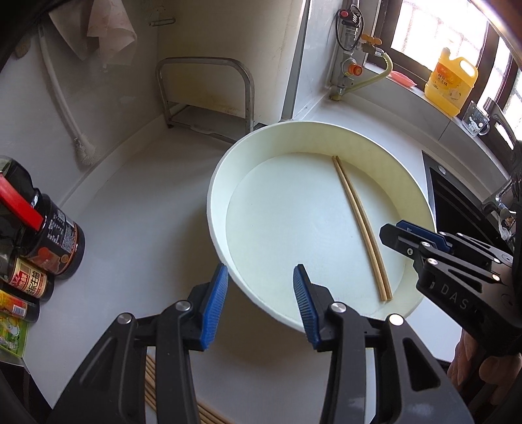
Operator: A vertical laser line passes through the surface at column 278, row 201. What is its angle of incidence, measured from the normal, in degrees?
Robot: 0°
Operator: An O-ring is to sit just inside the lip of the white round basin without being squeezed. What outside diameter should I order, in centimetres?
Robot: 27.2 cm
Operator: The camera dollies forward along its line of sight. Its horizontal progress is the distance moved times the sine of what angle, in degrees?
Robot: 33°
